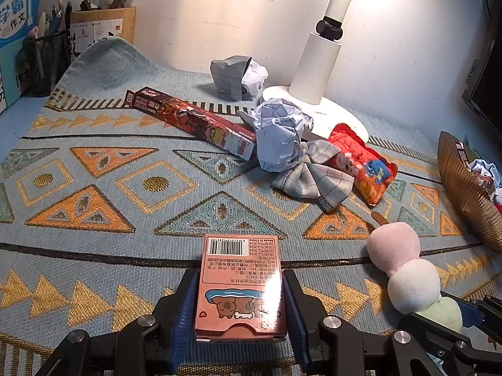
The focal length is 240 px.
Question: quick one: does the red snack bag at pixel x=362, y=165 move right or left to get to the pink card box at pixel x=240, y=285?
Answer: left

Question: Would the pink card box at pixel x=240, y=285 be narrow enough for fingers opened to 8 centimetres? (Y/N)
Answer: Y

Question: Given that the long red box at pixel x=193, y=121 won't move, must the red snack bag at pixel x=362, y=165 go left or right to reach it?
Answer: left

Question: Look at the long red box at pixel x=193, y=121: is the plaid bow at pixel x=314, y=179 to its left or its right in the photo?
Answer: right

